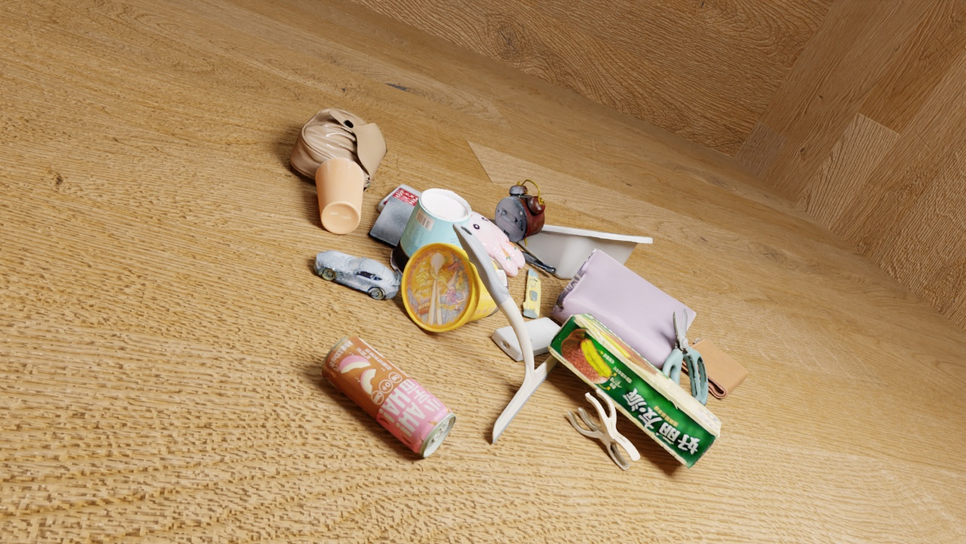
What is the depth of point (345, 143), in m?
1.17
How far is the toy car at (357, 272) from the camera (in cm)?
94.6
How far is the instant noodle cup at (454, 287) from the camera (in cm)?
95.5
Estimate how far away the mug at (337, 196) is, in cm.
107.7
